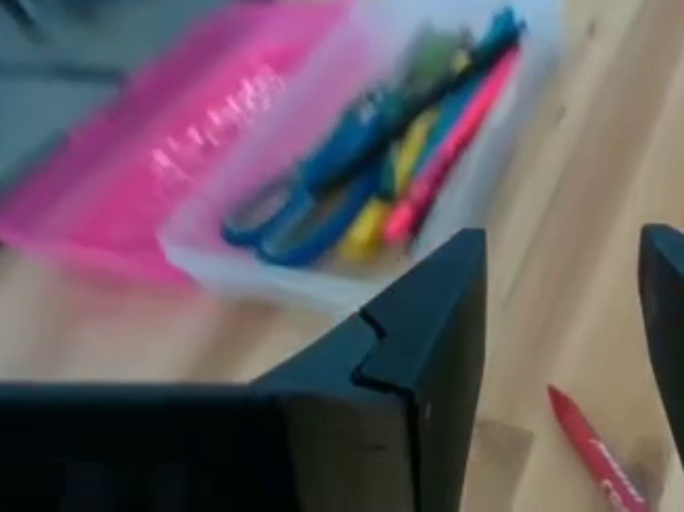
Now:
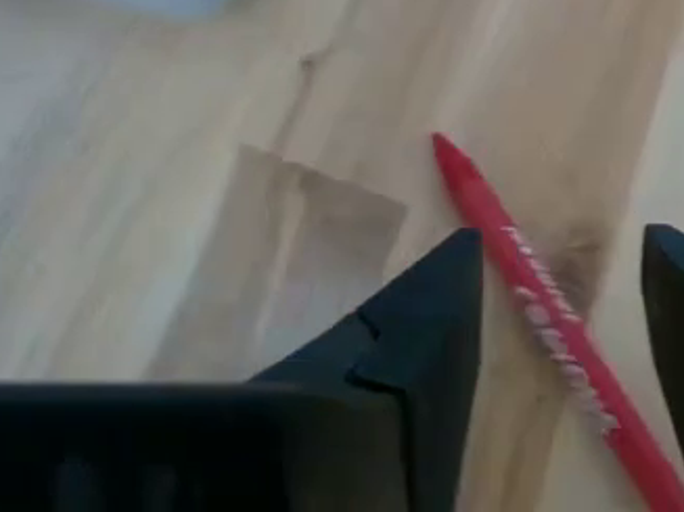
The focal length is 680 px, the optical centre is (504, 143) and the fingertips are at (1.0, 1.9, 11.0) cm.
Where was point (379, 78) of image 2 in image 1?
[517, 354]
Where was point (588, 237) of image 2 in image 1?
[653, 447]
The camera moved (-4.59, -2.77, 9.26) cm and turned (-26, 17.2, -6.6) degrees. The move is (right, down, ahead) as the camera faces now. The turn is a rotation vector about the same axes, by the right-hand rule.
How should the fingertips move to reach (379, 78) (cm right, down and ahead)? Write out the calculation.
Match in image 1: (517, 354)
Lens distortion: small
Corrected for the turn = (517, 354) rotated by (26, -17.2, 6.6) degrees = (301, 27)
Disparity in x = 301 − 379 = -78 px
Pixels from centre = 301 − 504 = -203 px
Depth = (focal length × move right − pixels from centre × move ahead) ÷ disparity = (680 × (-4.59) − (-203) × 9.26) ÷ (-78) = (-3121.2 − (-1879.78)) ÷ (-78) = -1241.42 ÷ (-78) = 15.9 cm
Right of the camera = (x − centre x) × depth ÷ focal length = (379 − 504) × 15.9 ÷ 680 = -2.9 cm
Down from the camera = (y − centre y) × depth ÷ focal length = (78 − 143) × 15.9 ÷ 680 = -1.5 cm
Offset = (right, down, depth) − fingertips = (-2.9, -1.5, 15.9) − (1.0, 1.9, 11.0) = (-3.9, -3.4, 4.9) cm
Would closing now pinch that exact spot? no
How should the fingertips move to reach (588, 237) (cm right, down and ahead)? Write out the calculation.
Match in image 1: (653, 447)
Lens distortion: small
Corrected for the turn = (653, 447) rotated by (26, -17.2, 6.6) degrees = (424, 119)
Disparity in x = 424 − 588 = -164 px
Pixels from centre = 424 − 504 = -80 px
Depth = (focal length × move right − pixels from centre × move ahead) ÷ disparity = (680 × (-4.59) − (-80) × 9.26) ÷ (-164) = (-3121.2 − (-740.8)) ÷ (-164) = -2380.4 ÷ (-164) = 14.5 cm
Right of the camera = (x − centre x) × depth ÷ focal length = (588 − 504) × 14.5 ÷ 680 = 1.8 cm
Down from the camera = (y − centre y) × depth ÷ focal length = (237 − 143) × 14.5 ÷ 680 = 2.0 cm
Offset = (right, down, depth) − fingertips = (1.8, 2.0, 14.5) − (1.0, 1.9, 11.0) = (0.8, 0.1, 3.5) cm
Would closing now pinch that exact spot? no
